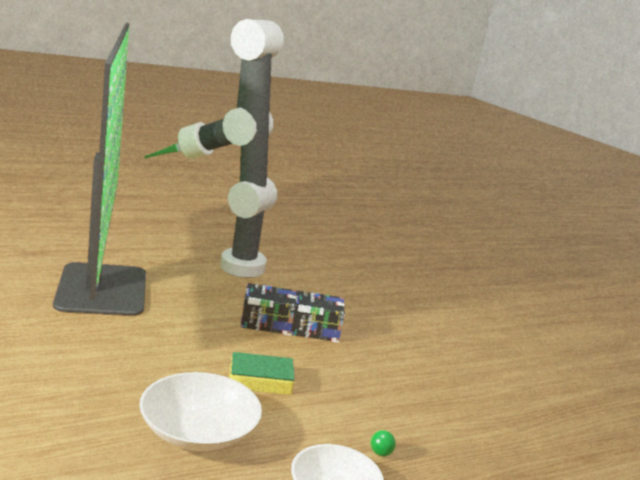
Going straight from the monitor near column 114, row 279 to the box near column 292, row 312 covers 1.3 feet.
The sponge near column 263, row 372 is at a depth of 3.9 feet.
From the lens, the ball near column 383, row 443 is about 3.5 feet away.
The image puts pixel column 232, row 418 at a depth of 3.6 feet.
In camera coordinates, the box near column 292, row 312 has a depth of 4.6 feet.
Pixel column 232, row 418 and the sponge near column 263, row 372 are 0.4 feet apart.
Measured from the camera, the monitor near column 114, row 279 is 4.9 feet away.
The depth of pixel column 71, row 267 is 4.9 feet.
